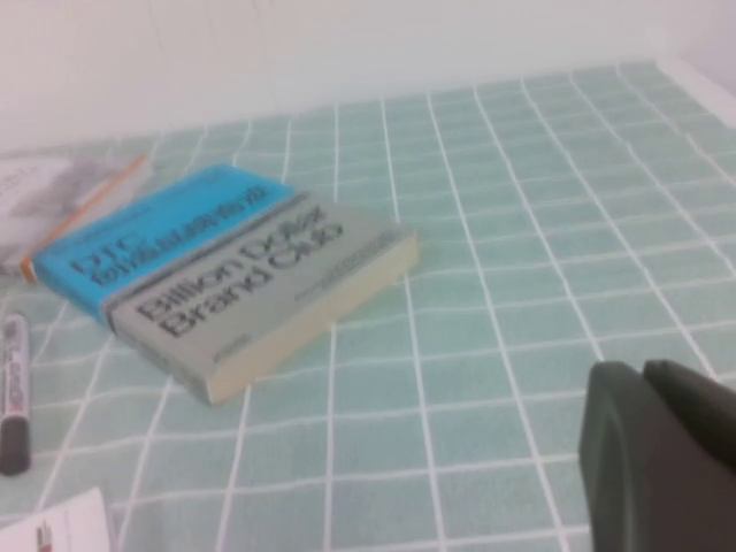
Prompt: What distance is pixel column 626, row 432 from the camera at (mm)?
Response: 85 millimetres.

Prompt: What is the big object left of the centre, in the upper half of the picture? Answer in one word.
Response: Book

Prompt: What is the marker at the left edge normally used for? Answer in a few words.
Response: Writing or drawing

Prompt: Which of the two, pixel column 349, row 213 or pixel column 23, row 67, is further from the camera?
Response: Pixel column 23, row 67.

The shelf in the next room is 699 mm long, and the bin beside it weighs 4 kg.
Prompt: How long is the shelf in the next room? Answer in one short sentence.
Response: The shelf is 699 mm long.

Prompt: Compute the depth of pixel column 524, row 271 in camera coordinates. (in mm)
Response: 436 millimetres.

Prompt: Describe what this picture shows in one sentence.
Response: A thick blue and grey book lies on a pale green surface with a white grid, with a marker and a few other items along the left side and dark gripper fingers at the lower right.

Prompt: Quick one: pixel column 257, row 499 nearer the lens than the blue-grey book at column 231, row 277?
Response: Yes.

